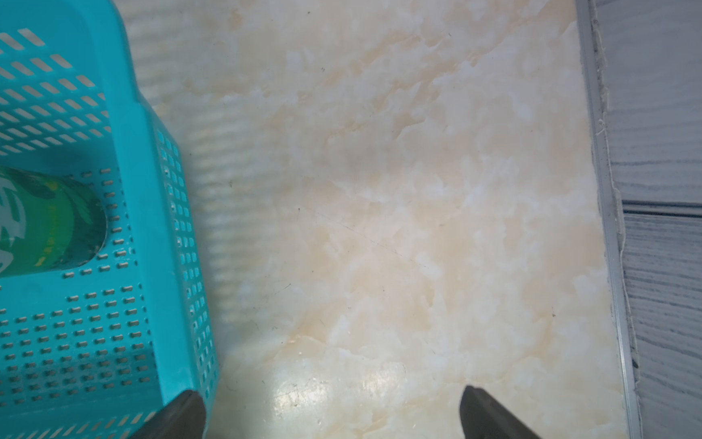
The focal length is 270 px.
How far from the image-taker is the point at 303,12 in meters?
0.221

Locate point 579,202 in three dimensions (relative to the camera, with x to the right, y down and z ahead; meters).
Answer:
(0.183, -0.012, 0.232)

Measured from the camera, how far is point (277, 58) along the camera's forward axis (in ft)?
0.718

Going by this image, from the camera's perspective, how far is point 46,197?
6.23 inches

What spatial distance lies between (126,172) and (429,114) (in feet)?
0.667

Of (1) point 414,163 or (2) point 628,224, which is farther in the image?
(2) point 628,224

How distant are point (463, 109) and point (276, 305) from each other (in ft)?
0.688

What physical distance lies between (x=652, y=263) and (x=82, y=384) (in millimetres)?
500

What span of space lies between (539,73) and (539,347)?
8.05 inches

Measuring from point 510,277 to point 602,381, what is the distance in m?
0.112

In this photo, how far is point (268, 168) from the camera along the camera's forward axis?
0.217m

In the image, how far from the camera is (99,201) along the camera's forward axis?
7.97 inches

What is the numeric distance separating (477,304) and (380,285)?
8.1cm

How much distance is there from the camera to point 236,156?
0.707ft

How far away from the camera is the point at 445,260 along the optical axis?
224 millimetres

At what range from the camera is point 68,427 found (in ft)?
0.616

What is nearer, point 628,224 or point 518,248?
point 518,248

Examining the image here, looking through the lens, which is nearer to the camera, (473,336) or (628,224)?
(473,336)

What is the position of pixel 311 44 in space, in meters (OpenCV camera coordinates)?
(-0.032, -0.128, 0.221)

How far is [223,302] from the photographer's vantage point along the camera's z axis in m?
0.213

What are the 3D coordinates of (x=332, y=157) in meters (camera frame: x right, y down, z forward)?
(-0.016, -0.045, 0.220)
